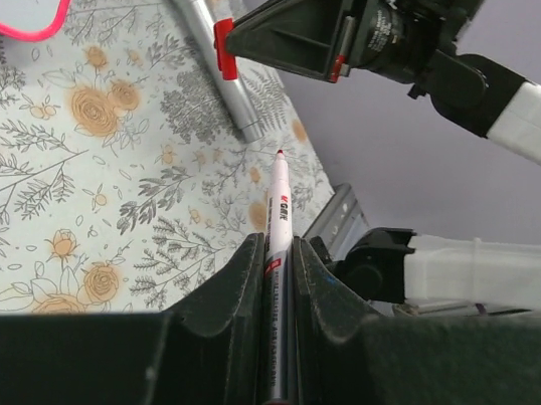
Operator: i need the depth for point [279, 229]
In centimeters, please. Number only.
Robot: 14.3
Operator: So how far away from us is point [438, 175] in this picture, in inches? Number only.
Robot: 25.9
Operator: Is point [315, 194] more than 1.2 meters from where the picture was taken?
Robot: No
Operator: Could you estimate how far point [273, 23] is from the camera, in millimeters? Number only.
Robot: 282
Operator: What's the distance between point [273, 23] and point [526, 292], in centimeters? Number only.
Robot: 32.5
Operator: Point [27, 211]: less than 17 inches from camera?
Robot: Yes
